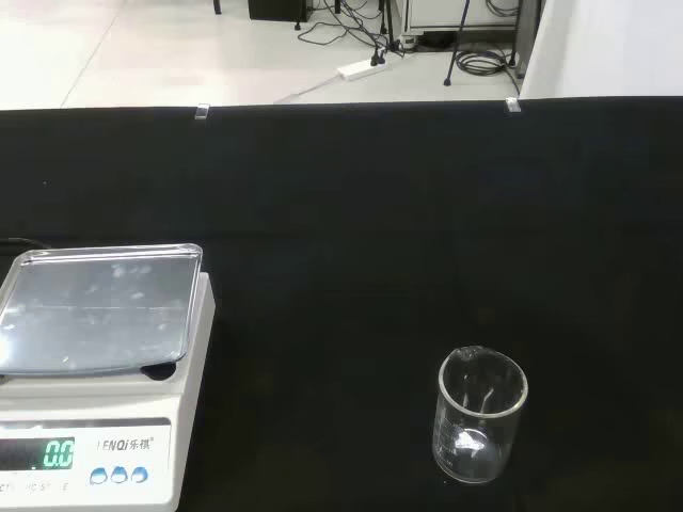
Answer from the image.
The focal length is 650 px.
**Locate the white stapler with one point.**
not visible

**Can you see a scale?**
yes

